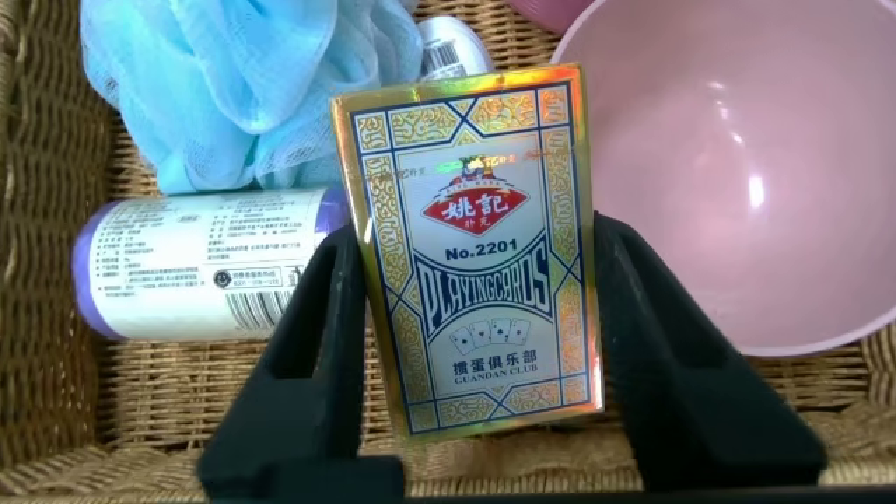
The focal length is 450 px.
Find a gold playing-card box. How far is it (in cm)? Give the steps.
Position in the image: (476, 259)
Edge pixels: (454, 78), (504, 429)
Apparent size = √((504 − 454)² + (429 − 78)²) = 355 px
True size ≈ 9.0 cm
Depth = focal length × true size ÷ apparent size = 450 × 9.0 ÷ 355 = 11.4 cm
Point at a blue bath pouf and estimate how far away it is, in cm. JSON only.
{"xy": [247, 84], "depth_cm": 15.1}
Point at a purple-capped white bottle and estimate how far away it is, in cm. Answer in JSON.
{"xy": [196, 266], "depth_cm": 17.9}
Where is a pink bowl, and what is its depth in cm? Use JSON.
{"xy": [756, 167], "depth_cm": 21.4}
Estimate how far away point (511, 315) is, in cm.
11.4
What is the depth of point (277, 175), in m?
0.182
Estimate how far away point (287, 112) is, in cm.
15.7
